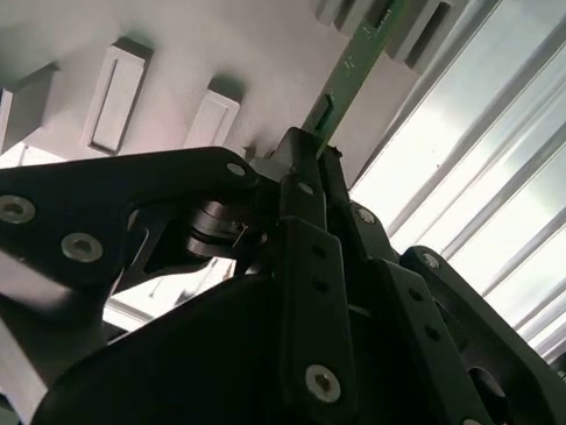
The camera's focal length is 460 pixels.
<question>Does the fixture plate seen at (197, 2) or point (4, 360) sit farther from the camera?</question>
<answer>The fixture plate seen at (197, 2) is further away.</answer>
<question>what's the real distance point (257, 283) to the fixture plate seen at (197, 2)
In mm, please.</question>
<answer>Roughly 158 mm in a straight line.</answer>
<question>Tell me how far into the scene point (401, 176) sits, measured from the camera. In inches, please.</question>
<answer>Roughly 10.1 in from the viewpoint.</answer>
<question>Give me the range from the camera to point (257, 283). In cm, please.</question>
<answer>Approximately 9.0 cm.</answer>
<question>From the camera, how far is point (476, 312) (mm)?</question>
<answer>It's roughly 110 mm from the lens.</answer>
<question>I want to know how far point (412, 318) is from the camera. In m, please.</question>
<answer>Approximately 0.089 m.</answer>
